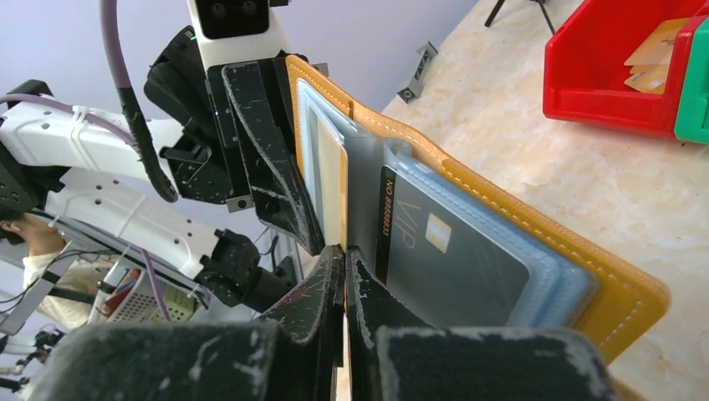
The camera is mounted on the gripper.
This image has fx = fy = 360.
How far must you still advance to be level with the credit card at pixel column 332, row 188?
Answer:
That'd be 2.1 cm.
